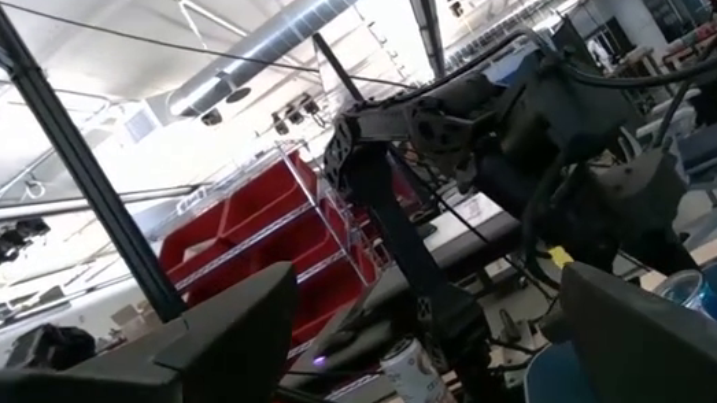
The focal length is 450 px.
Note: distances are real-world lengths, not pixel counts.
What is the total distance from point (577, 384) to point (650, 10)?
18.398 ft

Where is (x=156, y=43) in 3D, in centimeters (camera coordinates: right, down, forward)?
(-152.6, -120.3, 345.6)

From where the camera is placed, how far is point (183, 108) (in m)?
3.968

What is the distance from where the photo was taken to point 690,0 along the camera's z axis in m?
4.440

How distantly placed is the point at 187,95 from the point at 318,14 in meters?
1.328

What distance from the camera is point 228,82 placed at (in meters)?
3.873

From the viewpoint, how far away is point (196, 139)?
4.694 metres

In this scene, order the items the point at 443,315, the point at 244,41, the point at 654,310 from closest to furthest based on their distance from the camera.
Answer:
the point at 654,310 → the point at 443,315 → the point at 244,41

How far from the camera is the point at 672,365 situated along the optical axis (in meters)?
0.065

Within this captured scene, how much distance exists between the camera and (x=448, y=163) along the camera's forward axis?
39.1 cm

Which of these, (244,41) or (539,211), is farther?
(244,41)

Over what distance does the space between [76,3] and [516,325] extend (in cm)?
332.9

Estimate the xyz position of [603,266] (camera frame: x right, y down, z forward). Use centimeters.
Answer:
(19.2, 5.1, 33.3)

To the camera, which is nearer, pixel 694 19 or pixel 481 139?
pixel 481 139

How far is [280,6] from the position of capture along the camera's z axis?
13.001 feet

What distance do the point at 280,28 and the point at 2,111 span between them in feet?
6.968

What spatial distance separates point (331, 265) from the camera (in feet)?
8.098

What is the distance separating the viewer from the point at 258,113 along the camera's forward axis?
17.499 ft

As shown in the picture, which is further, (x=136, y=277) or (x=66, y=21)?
(x=66, y=21)

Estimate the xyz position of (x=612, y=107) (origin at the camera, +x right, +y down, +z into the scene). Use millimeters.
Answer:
(172, -64, 289)

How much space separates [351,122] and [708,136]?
239.7 cm

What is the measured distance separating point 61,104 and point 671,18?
223.86 inches

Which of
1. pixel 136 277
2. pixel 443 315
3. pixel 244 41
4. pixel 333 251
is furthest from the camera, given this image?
pixel 244 41
